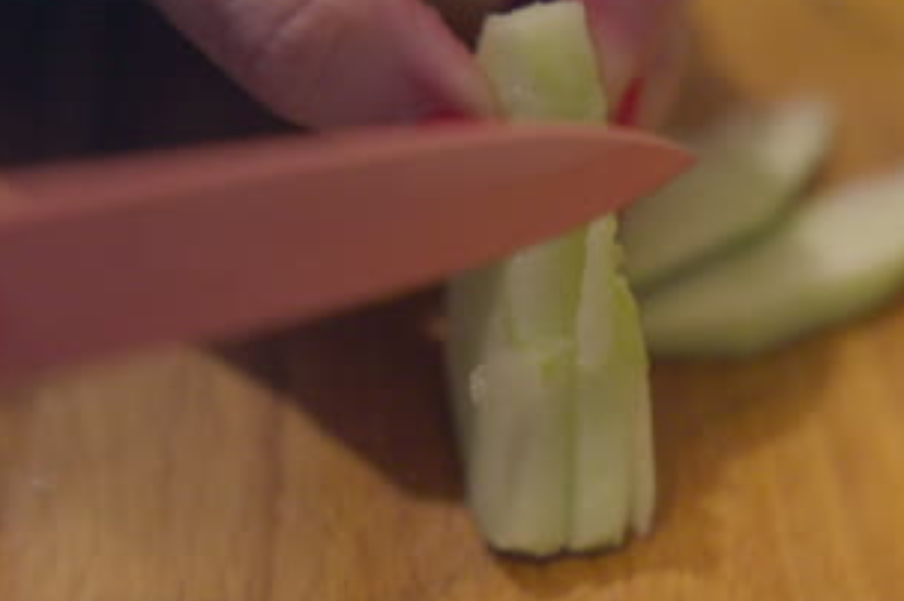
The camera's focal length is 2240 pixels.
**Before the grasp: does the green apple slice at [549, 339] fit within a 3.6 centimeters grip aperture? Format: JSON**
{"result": true}

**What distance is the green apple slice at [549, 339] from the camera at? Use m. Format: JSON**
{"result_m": 0.245}

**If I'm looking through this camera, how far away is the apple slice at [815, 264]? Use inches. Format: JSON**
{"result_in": 11.2}

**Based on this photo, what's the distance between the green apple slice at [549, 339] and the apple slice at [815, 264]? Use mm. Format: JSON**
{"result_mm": 52}

